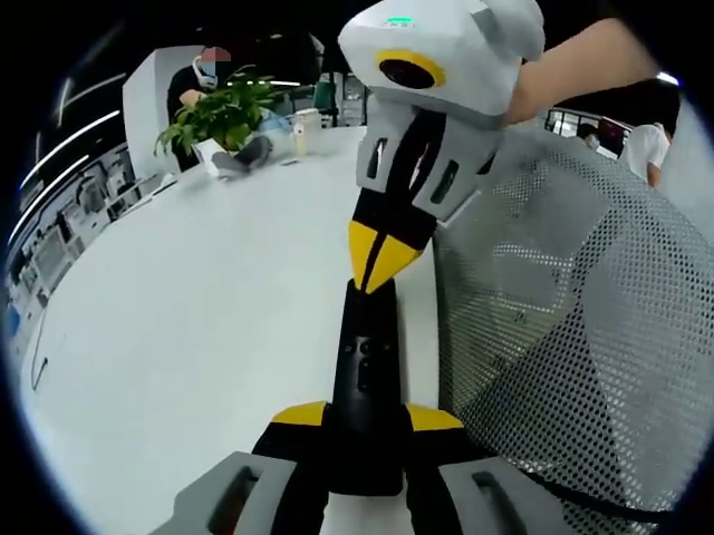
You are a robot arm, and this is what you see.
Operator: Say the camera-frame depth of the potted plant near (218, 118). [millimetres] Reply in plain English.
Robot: Seen from the camera, the potted plant near (218, 118) lies at a depth of 387 millimetres.
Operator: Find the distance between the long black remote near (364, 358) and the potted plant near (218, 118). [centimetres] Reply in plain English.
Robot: The real-world distance between the long black remote near (364, 358) and the potted plant near (218, 118) is approximately 66.4 centimetres.
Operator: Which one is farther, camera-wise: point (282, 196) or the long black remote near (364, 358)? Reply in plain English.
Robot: In terms of distance to the camera, between point (282, 196) and the long black remote near (364, 358) the larger belongs to point (282, 196).
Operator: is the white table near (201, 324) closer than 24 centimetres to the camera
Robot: yes
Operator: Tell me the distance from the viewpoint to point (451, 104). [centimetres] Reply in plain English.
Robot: The depth of point (451, 104) is 7.8 centimetres.
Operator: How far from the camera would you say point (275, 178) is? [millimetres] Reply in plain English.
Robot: Point (275, 178) appears at a camera distance of 440 millimetres.
